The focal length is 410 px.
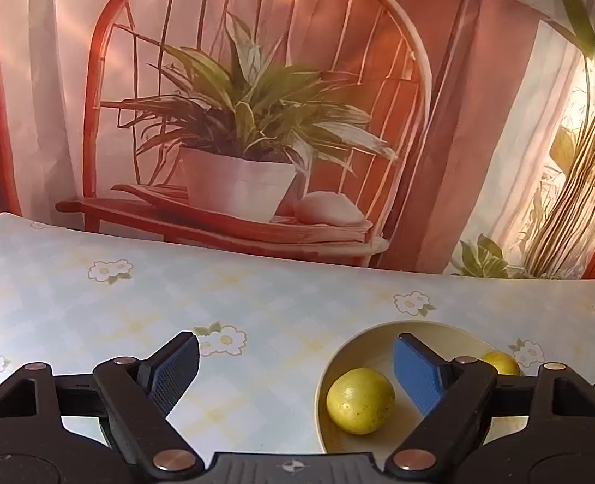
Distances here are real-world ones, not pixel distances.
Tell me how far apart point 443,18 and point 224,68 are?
0.815ft

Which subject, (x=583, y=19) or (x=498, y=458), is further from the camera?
(x=583, y=19)

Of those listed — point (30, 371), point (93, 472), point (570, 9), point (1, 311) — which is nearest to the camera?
point (93, 472)

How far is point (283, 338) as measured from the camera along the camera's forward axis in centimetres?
34.3

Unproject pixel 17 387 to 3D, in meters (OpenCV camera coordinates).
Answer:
(-0.067, 0.035, 0.077)

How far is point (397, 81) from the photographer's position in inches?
16.77

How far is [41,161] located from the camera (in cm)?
46.3

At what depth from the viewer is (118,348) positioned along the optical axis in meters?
0.302

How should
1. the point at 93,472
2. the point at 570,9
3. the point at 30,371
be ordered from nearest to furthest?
the point at 93,472
the point at 30,371
the point at 570,9

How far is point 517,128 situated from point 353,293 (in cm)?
31.4

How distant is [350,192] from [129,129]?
28.4 centimetres

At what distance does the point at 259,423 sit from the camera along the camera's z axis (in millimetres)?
272

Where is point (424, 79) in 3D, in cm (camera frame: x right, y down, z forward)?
(14.4, -18.4, 42.3)

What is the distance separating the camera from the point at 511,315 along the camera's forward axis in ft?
1.364

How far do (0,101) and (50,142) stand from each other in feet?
0.311

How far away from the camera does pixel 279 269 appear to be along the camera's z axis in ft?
1.391

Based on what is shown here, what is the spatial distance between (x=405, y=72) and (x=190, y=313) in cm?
34.0

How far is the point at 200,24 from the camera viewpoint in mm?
382

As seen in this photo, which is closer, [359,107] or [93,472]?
[93,472]

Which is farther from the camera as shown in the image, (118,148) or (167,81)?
(118,148)

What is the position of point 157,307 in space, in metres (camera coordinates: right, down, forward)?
(-0.125, 0.058, 0.348)

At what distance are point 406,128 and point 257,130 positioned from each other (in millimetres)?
174

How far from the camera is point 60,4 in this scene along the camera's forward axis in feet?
1.137
